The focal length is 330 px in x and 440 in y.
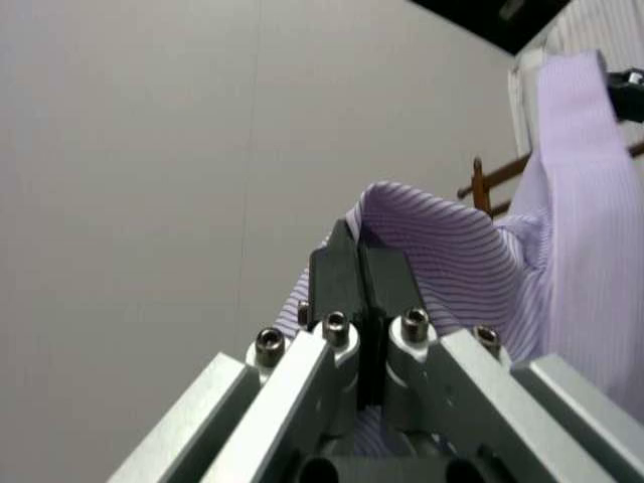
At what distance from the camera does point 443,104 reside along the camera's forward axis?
1.222 meters

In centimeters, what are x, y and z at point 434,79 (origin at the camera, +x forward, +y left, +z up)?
(123.5, -43.8, 46.5)

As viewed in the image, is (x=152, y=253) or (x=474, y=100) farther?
(x=474, y=100)

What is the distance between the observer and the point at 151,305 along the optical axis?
27.79 inches

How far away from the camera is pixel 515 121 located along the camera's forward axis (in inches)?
50.89

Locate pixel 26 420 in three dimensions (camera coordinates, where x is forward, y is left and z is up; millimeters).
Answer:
(588, 529, -240)

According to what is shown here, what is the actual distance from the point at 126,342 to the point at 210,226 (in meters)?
0.260

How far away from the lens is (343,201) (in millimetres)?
960

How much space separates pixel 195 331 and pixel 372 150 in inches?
26.05

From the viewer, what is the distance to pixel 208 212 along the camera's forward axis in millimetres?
802

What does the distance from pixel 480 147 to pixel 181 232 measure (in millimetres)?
1099

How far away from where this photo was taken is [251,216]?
0.843 metres

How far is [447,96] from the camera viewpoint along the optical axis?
4.073 feet

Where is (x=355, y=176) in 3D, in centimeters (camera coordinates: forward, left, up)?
(99.8, -11.2, 15.2)

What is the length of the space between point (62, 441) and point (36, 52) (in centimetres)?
62.6

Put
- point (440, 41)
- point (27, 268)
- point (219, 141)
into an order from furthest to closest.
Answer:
point (440, 41) → point (219, 141) → point (27, 268)

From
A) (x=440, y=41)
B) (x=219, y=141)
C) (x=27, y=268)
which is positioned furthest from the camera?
(x=440, y=41)

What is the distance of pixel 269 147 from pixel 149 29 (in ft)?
1.236

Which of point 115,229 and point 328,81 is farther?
point 328,81

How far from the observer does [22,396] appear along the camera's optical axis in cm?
59.2

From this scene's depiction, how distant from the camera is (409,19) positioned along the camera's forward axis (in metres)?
1.256

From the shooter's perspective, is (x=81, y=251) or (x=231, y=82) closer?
(x=81, y=251)

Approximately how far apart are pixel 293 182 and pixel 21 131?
1.972 ft
